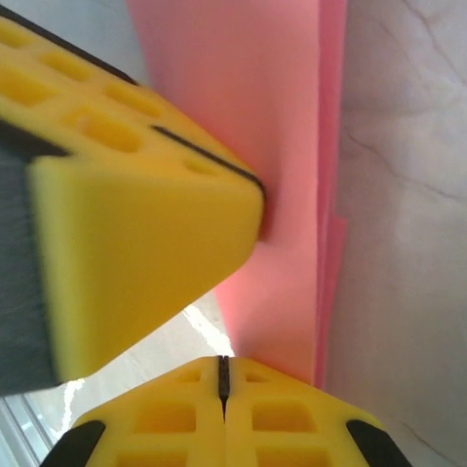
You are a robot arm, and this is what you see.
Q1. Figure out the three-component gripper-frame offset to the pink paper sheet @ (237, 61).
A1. 0.002m to the right, 0.069m up and 0.023m forward

